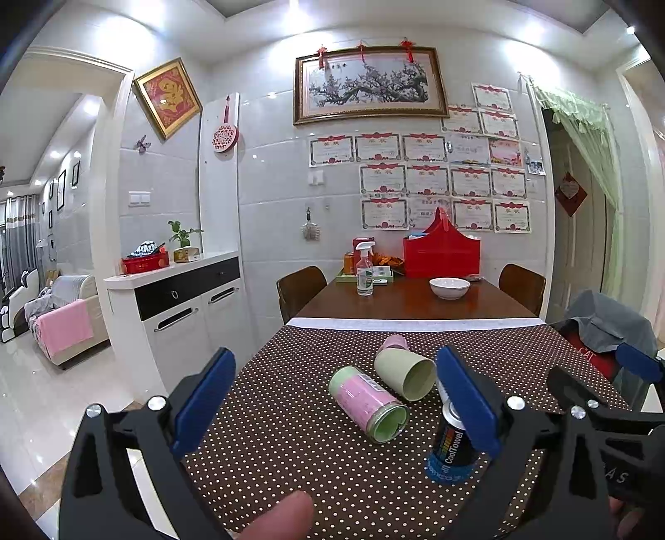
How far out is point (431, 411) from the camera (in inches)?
14.76

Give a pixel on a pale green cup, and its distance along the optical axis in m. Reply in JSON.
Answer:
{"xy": [405, 374], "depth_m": 0.388}

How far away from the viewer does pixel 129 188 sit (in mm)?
1072

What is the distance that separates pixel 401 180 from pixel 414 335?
3.543 feet

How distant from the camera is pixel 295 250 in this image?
5.464 ft

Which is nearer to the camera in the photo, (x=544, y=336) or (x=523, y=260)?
(x=544, y=336)

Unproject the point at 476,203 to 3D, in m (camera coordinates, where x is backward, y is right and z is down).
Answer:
(-1.352, 0.873, -0.462)

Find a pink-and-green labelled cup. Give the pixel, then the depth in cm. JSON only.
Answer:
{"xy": [368, 404], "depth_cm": 33.2}

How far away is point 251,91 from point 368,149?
103.3 centimetres

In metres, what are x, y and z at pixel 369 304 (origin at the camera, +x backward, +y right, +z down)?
(-0.963, 0.132, 0.098)

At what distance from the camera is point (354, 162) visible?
146.1cm

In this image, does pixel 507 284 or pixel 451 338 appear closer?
pixel 451 338

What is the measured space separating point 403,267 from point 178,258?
1.298 meters

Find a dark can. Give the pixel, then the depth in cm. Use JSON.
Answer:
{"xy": [451, 447], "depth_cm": 21.5}

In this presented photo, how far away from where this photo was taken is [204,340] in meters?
1.341

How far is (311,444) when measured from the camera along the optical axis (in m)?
0.327

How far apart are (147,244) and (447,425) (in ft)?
4.811

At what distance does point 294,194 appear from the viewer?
62.53 inches

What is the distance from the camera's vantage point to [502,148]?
3.997ft

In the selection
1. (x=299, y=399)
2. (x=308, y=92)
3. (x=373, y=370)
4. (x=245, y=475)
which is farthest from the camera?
(x=308, y=92)
